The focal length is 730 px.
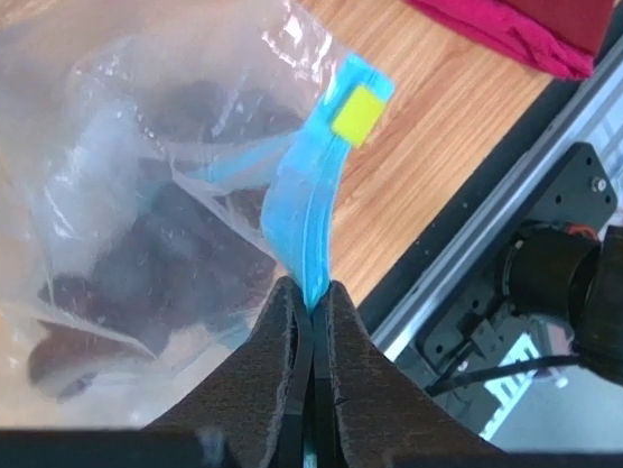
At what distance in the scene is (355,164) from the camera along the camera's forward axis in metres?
0.43

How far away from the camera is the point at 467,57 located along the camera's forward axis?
46.0cm

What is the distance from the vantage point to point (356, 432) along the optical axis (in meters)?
0.07

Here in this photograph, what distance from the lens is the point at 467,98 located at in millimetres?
467

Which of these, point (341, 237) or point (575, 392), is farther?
point (575, 392)

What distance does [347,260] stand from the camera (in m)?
0.44

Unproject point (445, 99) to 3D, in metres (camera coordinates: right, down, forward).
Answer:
(0.085, -0.086, 0.458)

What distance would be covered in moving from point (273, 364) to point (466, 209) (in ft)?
1.34

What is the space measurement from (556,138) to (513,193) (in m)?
0.06

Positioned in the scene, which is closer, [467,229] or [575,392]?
[467,229]

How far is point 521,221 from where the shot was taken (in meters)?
0.50

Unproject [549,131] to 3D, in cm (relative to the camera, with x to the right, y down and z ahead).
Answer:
(17.2, -7.4, 52.0)

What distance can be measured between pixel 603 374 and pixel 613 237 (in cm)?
7.9

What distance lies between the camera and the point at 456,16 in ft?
1.40

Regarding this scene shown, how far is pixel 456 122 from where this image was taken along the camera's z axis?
46.7 cm

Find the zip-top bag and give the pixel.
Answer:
(77, 164)

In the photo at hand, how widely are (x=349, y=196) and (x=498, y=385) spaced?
0.649ft

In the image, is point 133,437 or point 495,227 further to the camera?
point 495,227
